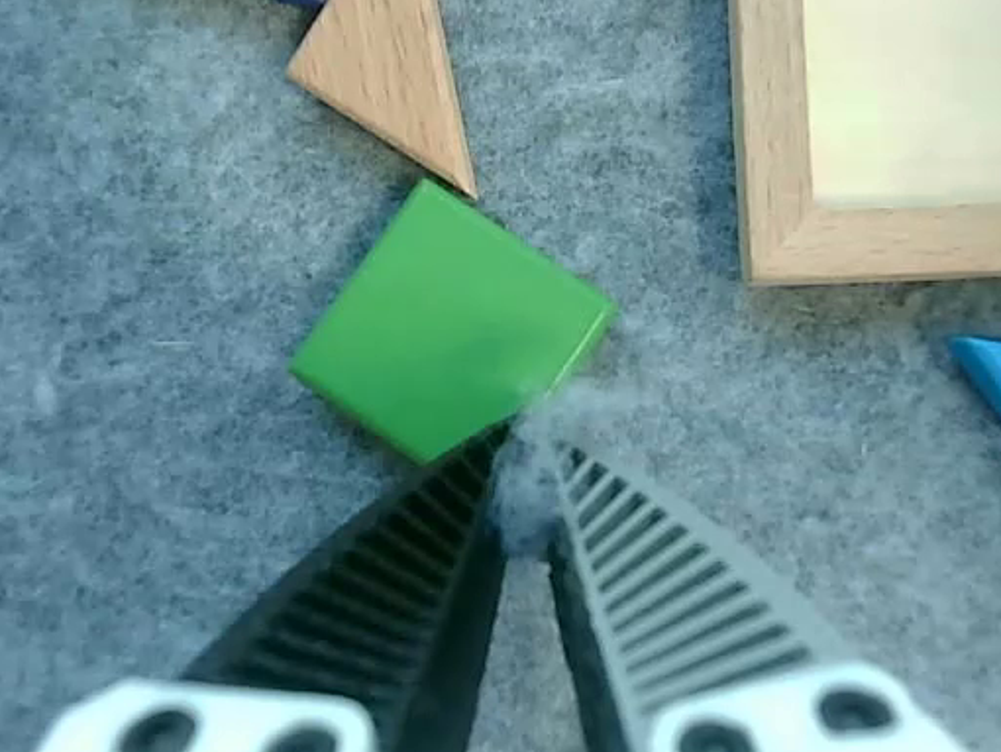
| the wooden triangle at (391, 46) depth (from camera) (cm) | 13.4 |
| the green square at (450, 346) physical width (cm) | 3.3 |
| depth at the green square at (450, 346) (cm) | 12.9 |
